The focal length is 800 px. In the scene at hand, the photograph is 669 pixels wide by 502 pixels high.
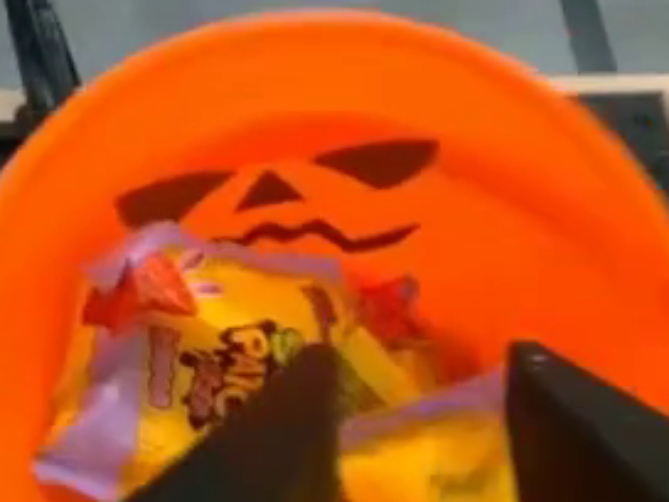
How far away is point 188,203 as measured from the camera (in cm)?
21.2

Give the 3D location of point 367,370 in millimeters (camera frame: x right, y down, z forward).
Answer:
(7, 26, 175)

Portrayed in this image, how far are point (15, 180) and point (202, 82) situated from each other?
1.86 inches

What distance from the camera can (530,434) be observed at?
0.307ft

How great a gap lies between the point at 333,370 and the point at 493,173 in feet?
0.379

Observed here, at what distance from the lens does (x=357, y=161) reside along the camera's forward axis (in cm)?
21.7

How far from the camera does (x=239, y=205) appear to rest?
0.224 m

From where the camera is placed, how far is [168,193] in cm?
20.5

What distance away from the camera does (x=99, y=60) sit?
4.237 feet

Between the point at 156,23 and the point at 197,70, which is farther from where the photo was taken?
the point at 156,23

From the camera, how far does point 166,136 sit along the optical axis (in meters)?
0.192

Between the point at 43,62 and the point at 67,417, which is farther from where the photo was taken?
the point at 43,62

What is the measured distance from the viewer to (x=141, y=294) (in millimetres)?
164

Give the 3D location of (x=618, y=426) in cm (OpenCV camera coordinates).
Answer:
(2.8, 1.7, 7.8)

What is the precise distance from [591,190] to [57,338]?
0.397ft

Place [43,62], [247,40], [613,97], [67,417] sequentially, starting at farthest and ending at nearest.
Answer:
[613,97]
[43,62]
[247,40]
[67,417]

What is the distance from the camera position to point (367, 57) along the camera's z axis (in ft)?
0.604

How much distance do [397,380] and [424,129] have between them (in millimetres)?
64

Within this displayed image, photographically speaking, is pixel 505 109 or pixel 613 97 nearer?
pixel 505 109

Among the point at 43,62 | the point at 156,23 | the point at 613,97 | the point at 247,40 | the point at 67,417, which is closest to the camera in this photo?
the point at 67,417

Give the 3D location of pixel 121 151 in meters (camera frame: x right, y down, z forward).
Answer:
(-0.049, -0.023, 0.184)

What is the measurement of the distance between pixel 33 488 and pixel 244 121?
0.322 ft
